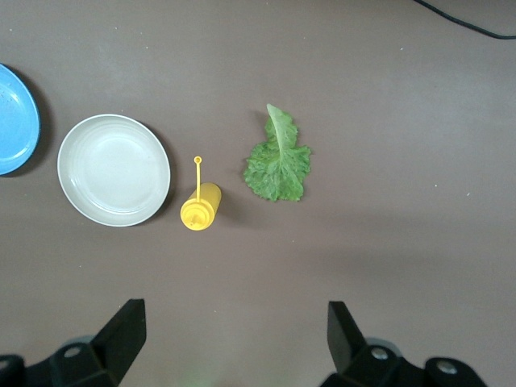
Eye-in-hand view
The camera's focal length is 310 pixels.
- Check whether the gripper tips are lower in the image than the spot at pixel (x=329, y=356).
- no
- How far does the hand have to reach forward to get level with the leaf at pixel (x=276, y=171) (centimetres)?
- 39.5cm
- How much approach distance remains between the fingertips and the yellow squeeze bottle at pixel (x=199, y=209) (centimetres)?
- 26.9cm
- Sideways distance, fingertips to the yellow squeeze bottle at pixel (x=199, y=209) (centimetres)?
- 7.0cm to the left
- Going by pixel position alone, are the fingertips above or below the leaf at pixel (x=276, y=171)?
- below
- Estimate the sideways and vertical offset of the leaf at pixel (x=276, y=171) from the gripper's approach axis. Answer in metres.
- 0.044m to the right, 0.056m up
